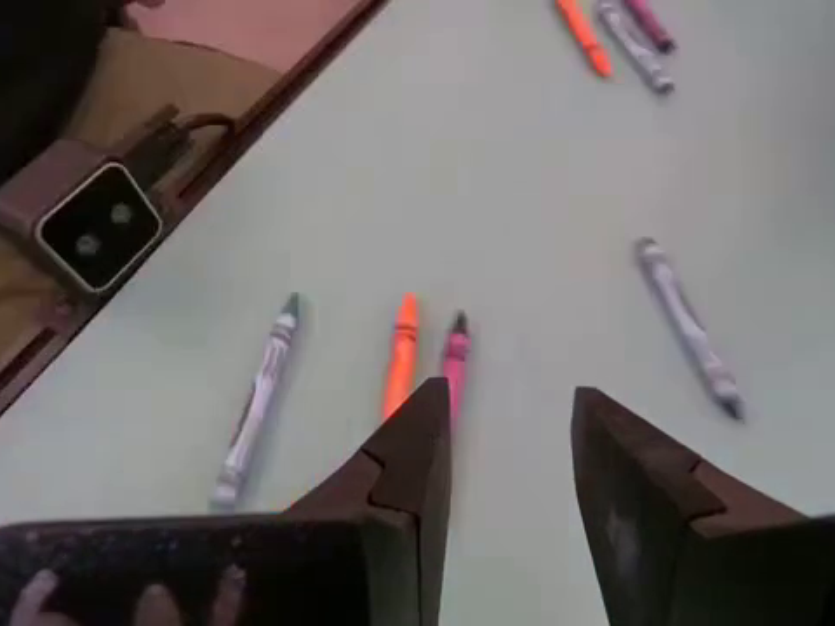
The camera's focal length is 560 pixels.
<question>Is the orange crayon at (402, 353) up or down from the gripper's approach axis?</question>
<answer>down</answer>
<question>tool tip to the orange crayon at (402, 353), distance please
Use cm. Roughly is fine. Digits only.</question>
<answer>10</answer>
